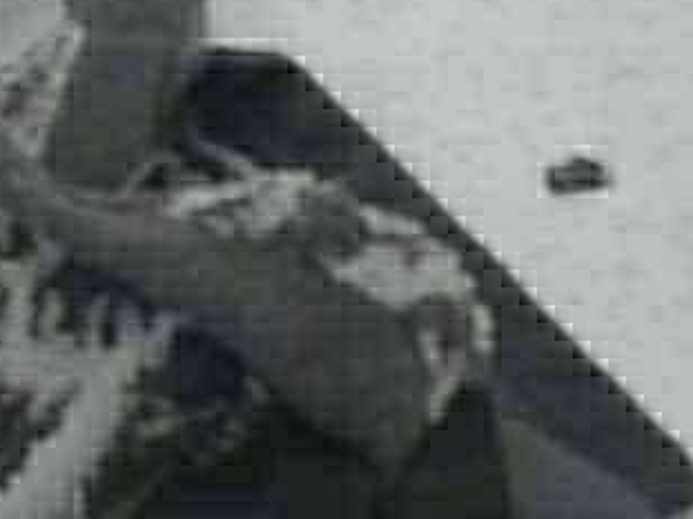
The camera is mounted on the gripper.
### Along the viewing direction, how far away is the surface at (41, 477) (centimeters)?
14.7

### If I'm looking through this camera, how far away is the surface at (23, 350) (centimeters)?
15.4

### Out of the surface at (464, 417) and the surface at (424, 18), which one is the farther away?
surface at (424, 18)

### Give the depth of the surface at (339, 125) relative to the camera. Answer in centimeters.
22.3

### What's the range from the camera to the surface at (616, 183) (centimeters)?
20.9

